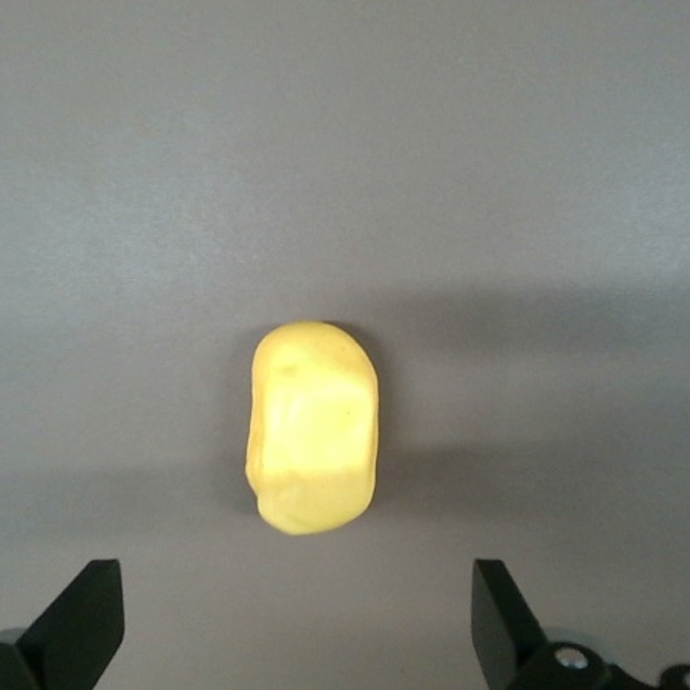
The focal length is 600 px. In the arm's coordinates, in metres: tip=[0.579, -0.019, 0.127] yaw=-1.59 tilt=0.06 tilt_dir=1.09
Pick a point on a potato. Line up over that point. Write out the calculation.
Potato: pixel (313, 428)
Spot straight below the gripper: (319, 520)
Gap right in the image ≈ -0.001 m
Gap up in the image ≈ 0.037 m
Image right, in the arm's axes = (cos(yaw), sin(yaw)) = (cos(-1.59), sin(-1.59)) = (-0.019, -1.000)
Image up, in the arm's axes = (-sin(yaw), cos(yaw)) = (1.000, -0.019)
Move = gap right · image right + gap up · image up = -0.001 · (-0.019, -1.000) + 0.037 · (1.000, -0.019) = (0.037, 0.000) m
Target = tip + move = (0.579, -0.019) + (0.037, 0.000) = (0.616, -0.019) m
Distance to move = √(0.037² + 0.000²) = 0.037 m
Lined up before the move (within 0.02 m)? 0.037 ≥ 0.02, so no
